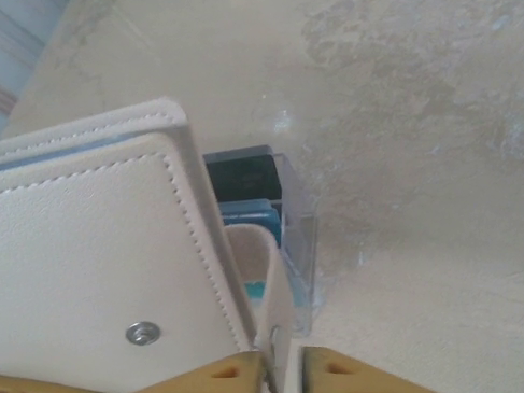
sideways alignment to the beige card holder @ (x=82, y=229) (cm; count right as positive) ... -5
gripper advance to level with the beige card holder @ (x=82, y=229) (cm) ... 2
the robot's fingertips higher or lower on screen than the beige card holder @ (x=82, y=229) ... lower
